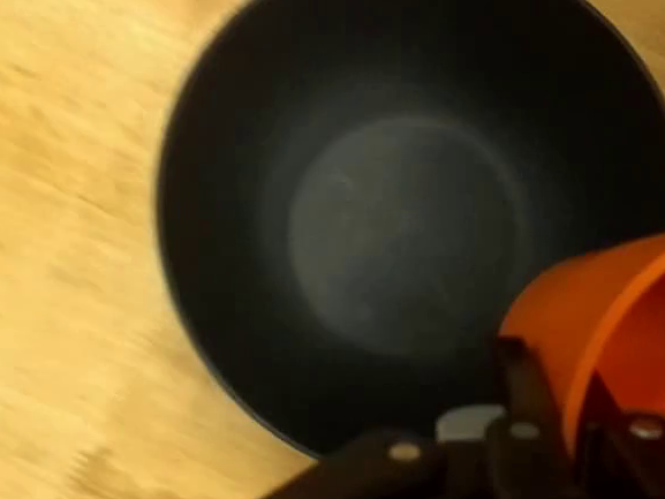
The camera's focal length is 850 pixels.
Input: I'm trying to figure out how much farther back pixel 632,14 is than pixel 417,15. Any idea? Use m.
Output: about 0.046 meters
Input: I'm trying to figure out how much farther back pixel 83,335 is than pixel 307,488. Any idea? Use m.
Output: about 0.214 meters
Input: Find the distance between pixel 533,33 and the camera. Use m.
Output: about 0.292 meters
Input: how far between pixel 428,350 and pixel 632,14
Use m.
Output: about 0.161 meters
